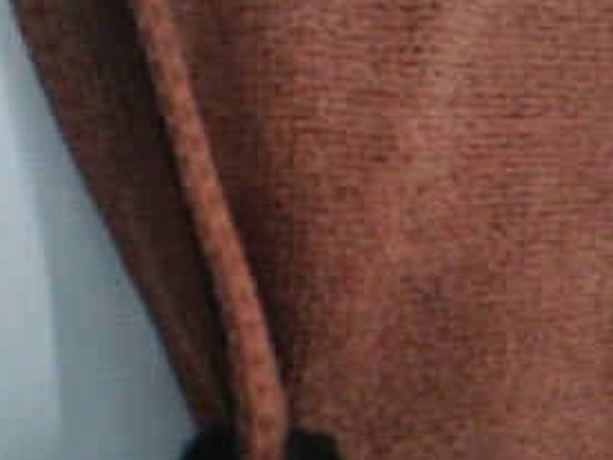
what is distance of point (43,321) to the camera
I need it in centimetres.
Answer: The camera is 12 centimetres from point (43,321).
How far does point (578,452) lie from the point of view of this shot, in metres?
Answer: Point (578,452) sits about 0.15 metres away.
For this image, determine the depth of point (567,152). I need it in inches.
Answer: Roughly 6 inches from the viewpoint.
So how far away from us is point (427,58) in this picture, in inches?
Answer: Maybe 5 inches.
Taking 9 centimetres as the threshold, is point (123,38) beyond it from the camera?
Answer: yes
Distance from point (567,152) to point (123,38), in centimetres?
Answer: approx 6 centimetres
